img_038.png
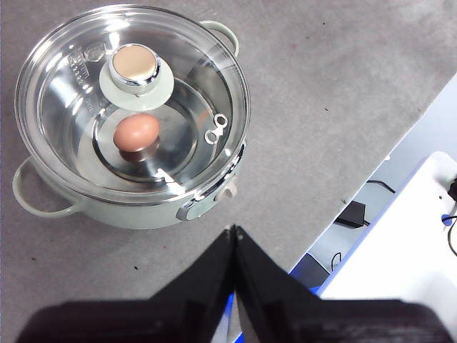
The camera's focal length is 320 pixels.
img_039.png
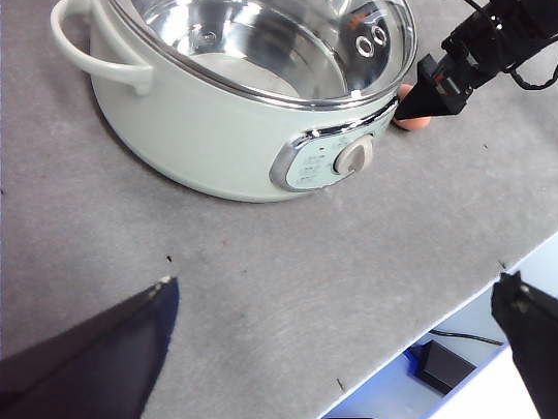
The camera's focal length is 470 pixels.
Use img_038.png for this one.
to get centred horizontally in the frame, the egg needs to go right.
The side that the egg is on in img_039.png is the right.
